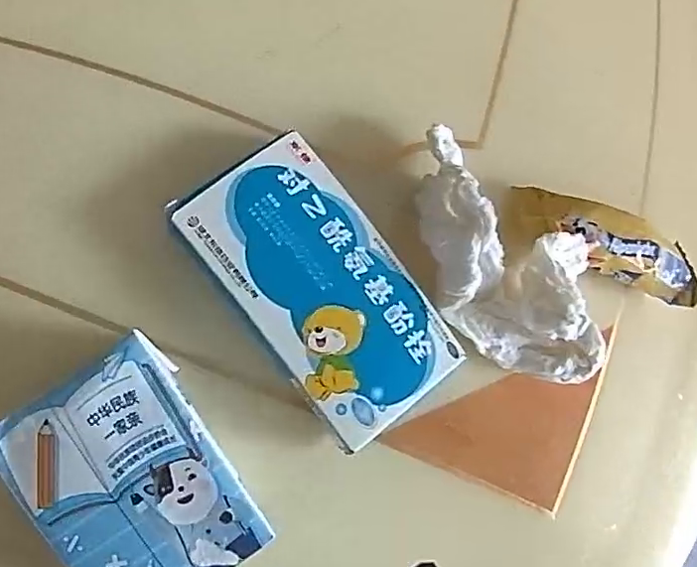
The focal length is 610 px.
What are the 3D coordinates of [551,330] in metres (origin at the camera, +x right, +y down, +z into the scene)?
(0.082, 0.015, 0.235)

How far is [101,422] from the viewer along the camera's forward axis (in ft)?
0.575

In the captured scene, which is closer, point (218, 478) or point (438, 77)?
point (218, 478)

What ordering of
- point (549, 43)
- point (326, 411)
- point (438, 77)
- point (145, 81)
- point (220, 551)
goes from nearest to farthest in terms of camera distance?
point (220, 551)
point (326, 411)
point (145, 81)
point (438, 77)
point (549, 43)

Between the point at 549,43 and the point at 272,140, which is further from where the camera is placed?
the point at 549,43

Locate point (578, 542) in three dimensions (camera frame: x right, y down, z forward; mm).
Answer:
(122, 119, 273)

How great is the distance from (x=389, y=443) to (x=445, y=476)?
31mm

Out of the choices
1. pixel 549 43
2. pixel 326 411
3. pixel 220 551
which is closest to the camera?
pixel 220 551

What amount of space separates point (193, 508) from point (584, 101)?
0.283 metres

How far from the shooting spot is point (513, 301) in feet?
0.807

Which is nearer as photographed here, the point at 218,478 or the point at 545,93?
the point at 218,478

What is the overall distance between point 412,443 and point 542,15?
0.800 ft

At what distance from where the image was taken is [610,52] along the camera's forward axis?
32.4 centimetres

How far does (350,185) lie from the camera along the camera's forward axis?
260 millimetres

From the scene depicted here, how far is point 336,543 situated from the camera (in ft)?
0.776

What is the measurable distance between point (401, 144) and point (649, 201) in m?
0.153

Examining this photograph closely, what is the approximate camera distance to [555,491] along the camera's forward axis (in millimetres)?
272

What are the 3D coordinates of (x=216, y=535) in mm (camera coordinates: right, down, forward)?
(-41, 81, 181)

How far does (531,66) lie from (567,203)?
0.276ft

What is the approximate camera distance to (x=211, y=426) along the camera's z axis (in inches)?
8.99

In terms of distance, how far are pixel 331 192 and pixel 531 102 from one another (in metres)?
0.135

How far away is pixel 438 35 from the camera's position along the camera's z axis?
0.942 ft

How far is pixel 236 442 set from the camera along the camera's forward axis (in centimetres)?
23.0
